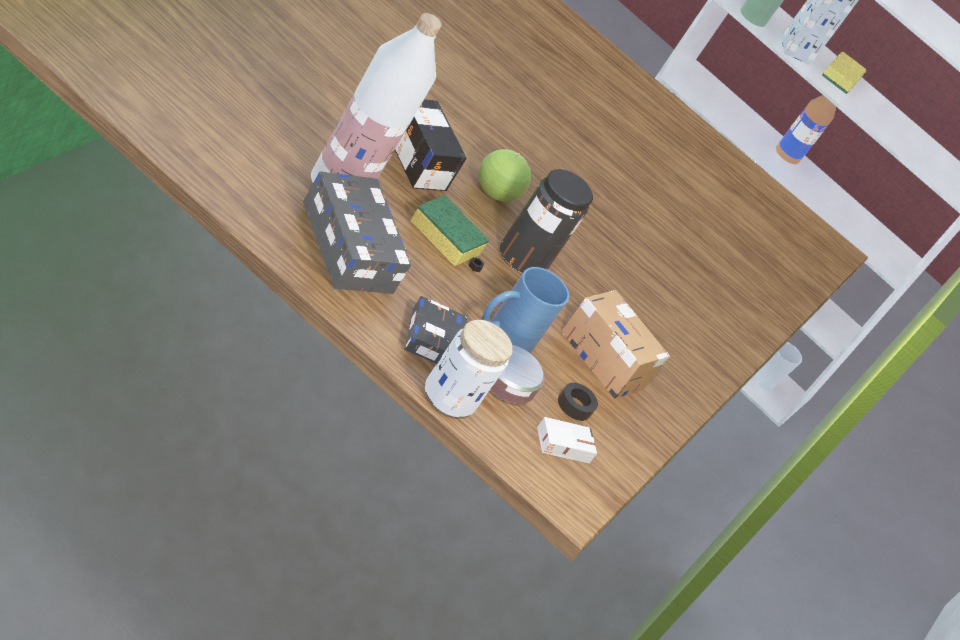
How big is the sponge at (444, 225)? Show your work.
True span ~ 10.7 cm
Opposite edges: (423, 204), (475, 256)
Span in pixels = sqrt((475 - 423)**2 + (256 - 204)**2) = 74 px
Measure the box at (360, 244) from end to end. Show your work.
True span ~ 18.2 cm
Opposite edges: (335, 173), (378, 292)
Span in pixels = sqrt((378 - 335)**2 + (292 - 173)**2) = 127 px
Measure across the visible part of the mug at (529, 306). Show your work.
True span ~ 7.6 cm
Opposite edges: (508, 291), (552, 322)
Span in pixels = sqrt((552 - 508)**2 + (322 - 291)**2) = 54 px
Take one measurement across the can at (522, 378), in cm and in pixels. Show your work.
True span ~ 5.3 cm
Opposite edges: (504, 370), (539, 387)
Span in pixels = sqrt((539 - 504)**2 + (387 - 370)**2) = 39 px
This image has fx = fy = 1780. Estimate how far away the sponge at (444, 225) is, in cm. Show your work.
Distance from the camera = focal length * true span / span in pixels = 1780 * 10.7 / 74 = 257.4 cm
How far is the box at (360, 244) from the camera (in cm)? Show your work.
Distance from the camera = focal length * true span / span in pixels = 1780 * 18.2 / 127 = 255.1 cm
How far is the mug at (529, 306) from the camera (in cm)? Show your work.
Distance from the camera = focal length * true span / span in pixels = 1780 * 7.6 / 54 = 250.5 cm
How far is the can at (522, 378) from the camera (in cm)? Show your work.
Distance from the camera = focal length * true span / span in pixels = 1780 * 5.3 / 39 = 241.9 cm
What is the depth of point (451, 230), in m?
2.566
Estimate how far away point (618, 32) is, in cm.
508.8
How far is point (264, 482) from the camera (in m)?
3.287
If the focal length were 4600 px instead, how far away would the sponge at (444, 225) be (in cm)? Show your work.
Distance from the camera = focal length * true span / span in pixels = 4600 * 10.7 / 74 = 665.1 cm
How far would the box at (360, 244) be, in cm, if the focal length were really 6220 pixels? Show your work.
Distance from the camera = focal length * true span / span in pixels = 6220 * 18.2 / 127 = 891.4 cm
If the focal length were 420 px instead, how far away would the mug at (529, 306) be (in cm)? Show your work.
Distance from the camera = focal length * true span / span in pixels = 420 * 7.6 / 54 = 59.1 cm
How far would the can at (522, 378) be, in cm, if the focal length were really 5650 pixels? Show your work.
Distance from the camera = focal length * true span / span in pixels = 5650 * 5.3 / 39 = 767.8 cm
